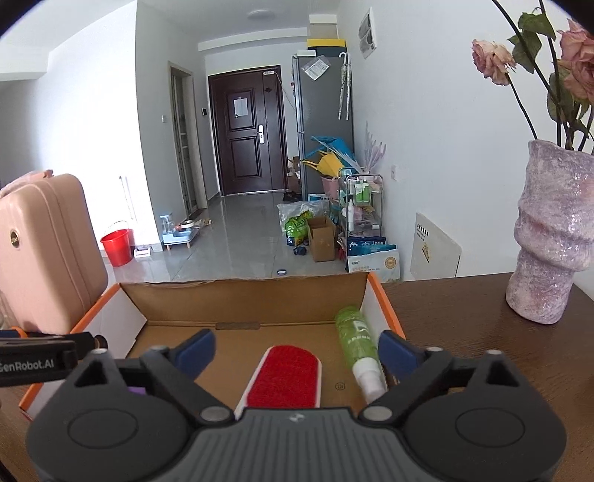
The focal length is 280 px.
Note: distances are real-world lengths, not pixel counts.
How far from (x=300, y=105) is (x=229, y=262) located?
65.36 inches

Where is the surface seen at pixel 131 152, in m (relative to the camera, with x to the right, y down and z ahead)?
(-1.558, -1.078, 2.075)

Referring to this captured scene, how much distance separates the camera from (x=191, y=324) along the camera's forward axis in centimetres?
33.8

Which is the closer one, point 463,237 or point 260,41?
point 463,237

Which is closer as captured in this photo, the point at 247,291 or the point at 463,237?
the point at 247,291

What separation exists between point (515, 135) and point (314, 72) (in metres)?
2.347

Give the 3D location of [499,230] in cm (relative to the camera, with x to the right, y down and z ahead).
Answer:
(57.7, -10.7, 63.2)

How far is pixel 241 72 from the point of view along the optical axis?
138.10 inches

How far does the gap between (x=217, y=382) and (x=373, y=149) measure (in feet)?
6.504

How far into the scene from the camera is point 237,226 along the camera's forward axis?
3.088m

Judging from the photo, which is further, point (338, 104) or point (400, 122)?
point (338, 104)

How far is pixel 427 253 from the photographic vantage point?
1.130 metres

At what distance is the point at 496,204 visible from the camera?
25.08 inches

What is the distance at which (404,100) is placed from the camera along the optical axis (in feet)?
3.805

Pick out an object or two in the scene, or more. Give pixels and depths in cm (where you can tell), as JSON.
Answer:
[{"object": "red lint brush", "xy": [284, 378], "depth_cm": 20.0}, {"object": "purple vase", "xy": [553, 245]}, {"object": "green bottle", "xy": [357, 343], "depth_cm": 26.6}]

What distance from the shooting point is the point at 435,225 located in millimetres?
1046

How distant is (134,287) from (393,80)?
1.616 meters

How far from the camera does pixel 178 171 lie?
9.719 ft
